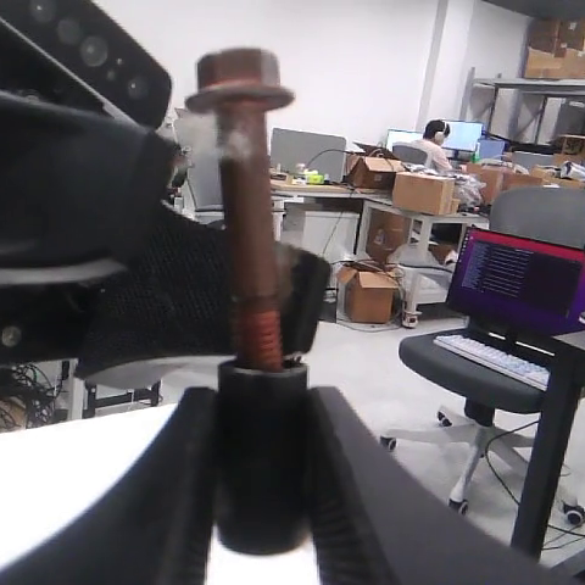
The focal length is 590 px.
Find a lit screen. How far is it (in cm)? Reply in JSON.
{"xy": [522, 288], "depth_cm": 186.9}
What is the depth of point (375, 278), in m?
3.230
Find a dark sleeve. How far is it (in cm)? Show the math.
Pixel: (261, 456)
Endpoints: (261, 372), (261, 555)
Size in the image = 555 − 372 = 183 px
True size ≈ 3.2 cm
Distance = focal length × true size ÷ size in the image = 590 × 3.2 ÷ 183 = 10.3 cm
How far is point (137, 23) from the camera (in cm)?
397.8
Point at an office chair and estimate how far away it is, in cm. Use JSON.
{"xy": [468, 373], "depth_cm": 172.7}
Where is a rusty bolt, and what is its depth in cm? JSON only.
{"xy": [243, 207], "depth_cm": 10.6}
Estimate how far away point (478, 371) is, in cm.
174.4
